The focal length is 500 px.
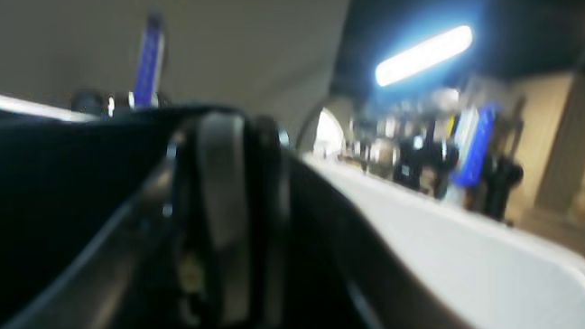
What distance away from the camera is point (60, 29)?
8.808ft

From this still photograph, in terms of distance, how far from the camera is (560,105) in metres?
4.664

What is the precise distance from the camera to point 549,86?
182.30 inches

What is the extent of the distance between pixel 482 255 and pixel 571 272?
9.0cm

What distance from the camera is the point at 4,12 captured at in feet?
8.510

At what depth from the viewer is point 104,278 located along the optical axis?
0.229 ft

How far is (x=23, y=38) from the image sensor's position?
2.630m

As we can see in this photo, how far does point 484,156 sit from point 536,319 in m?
1.350

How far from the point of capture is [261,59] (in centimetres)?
306.1

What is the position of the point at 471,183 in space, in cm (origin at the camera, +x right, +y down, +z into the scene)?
(56.8, 6.5, 164.9)

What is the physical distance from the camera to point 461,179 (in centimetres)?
167.1

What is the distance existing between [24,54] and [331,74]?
1830mm

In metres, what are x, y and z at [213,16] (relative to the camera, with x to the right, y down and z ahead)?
(-0.477, -0.872, 2.945)

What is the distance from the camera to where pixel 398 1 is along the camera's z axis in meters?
3.382

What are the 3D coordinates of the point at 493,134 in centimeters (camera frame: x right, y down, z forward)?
(66.2, -9.8, 172.8)

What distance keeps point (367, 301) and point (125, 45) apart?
2981 mm
